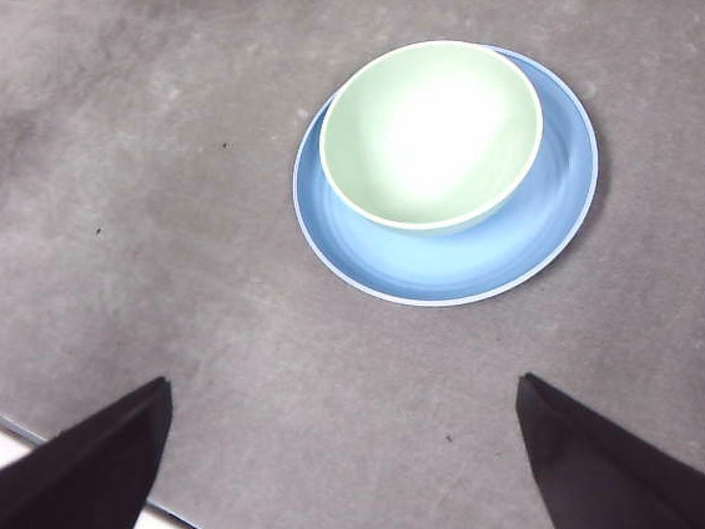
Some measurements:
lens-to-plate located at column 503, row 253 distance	14.4 inches
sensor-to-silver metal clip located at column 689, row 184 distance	No silver metal clip in view
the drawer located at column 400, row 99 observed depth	Not in view
